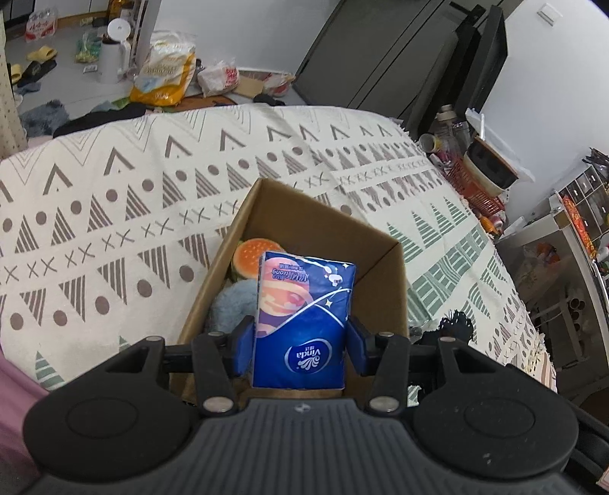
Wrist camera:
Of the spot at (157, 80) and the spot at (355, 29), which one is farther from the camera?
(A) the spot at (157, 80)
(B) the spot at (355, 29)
B
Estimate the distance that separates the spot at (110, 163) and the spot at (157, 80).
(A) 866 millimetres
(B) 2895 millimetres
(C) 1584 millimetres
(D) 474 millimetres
A
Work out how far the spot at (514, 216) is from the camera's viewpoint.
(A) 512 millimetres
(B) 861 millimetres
B
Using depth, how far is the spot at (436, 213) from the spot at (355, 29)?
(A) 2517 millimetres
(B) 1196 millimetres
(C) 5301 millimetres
B
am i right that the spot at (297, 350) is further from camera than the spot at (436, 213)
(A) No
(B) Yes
A
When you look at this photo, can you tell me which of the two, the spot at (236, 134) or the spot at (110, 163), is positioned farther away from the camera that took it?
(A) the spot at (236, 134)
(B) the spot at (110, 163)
A
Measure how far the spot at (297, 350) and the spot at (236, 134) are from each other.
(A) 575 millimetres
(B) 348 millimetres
B
